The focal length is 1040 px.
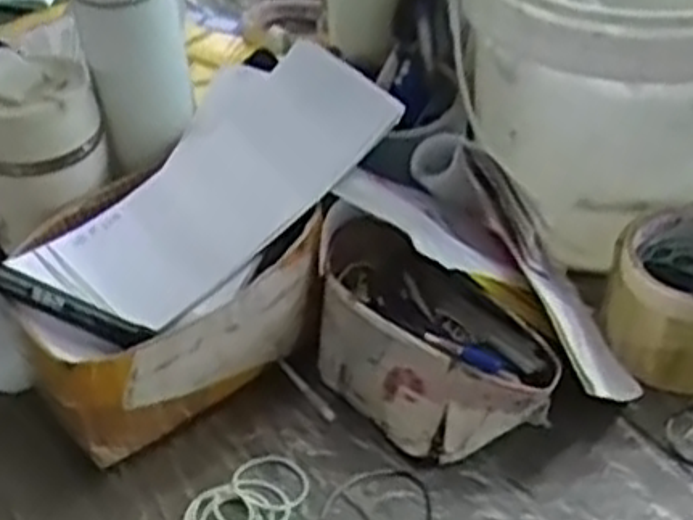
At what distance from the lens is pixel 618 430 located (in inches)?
24.21

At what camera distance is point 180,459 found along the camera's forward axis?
0.603 m

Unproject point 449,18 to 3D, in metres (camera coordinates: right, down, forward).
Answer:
(0.064, -0.152, 0.677)

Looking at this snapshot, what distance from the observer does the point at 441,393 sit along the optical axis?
584 mm

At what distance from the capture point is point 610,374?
63.3 cm

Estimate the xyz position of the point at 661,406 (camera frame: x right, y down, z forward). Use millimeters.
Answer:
(188, 89, 634)

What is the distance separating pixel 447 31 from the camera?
0.683 metres

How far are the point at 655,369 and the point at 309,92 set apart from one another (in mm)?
273

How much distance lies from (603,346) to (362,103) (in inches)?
8.29

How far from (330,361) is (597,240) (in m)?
0.191

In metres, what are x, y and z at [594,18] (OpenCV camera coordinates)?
(0.131, -0.128, 0.577)

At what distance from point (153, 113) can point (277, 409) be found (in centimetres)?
20.2

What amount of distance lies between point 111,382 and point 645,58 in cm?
35.6

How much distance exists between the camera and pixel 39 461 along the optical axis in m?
0.595

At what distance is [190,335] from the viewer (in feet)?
1.856

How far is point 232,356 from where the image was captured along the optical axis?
1.945 ft

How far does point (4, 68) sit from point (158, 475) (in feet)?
0.876

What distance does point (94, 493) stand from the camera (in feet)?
1.899
